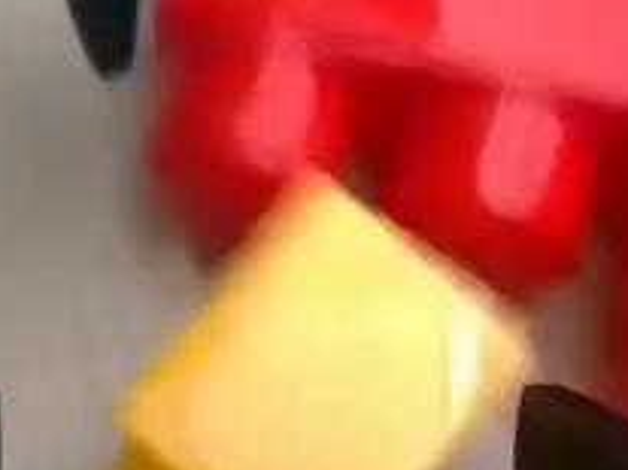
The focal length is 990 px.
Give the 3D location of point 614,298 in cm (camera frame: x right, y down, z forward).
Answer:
(4.0, 0.9, 14.1)

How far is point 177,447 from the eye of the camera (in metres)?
0.103

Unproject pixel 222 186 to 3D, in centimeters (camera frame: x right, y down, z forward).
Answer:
(-1.2, -0.6, 12.2)

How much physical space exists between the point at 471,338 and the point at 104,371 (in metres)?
0.053

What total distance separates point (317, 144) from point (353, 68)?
1.0 centimetres

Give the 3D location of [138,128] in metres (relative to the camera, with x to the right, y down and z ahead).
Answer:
(-0.027, -0.016, 0.149)

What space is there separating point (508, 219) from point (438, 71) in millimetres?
19

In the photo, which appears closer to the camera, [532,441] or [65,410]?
[532,441]

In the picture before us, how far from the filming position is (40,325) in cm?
13.7

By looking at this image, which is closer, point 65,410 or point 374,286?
point 374,286

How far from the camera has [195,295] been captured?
141 mm

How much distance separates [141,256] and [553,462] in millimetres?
66

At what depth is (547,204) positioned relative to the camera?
121 millimetres

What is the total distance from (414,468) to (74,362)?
0.177 ft

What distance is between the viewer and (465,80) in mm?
122

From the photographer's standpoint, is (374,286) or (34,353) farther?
(34,353)

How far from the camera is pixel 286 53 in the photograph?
12.2 centimetres

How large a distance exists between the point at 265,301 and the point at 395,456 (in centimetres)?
2.1

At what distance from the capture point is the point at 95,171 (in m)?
0.146

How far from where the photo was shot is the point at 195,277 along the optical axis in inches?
5.57

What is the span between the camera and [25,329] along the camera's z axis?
137mm
